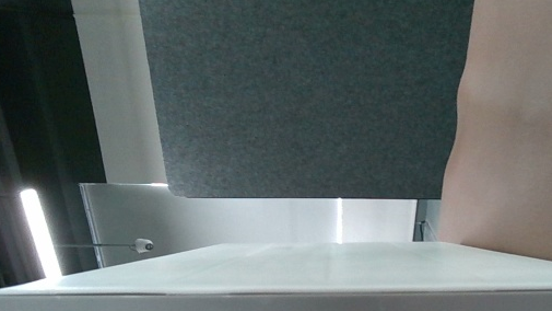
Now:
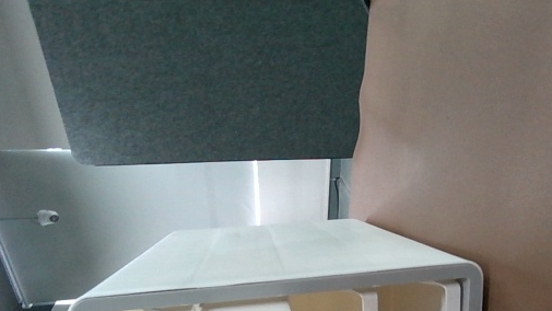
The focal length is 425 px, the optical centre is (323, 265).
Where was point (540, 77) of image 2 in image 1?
out of view
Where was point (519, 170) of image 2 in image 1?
out of view
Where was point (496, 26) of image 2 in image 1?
out of view
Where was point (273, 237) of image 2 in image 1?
[333, 251]
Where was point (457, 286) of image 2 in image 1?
out of view
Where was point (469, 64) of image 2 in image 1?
out of view
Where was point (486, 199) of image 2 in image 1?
out of view
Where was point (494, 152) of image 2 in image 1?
out of view
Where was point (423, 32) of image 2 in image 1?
out of view
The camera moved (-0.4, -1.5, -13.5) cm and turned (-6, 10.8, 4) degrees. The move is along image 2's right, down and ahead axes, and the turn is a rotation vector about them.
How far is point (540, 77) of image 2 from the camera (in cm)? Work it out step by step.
Same point in image 1: out of view, so can't triangulate
Depth: about 25.1 cm
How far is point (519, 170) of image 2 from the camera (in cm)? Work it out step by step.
Same point in image 1: out of view, so can't triangulate
Depth: about 27.6 cm
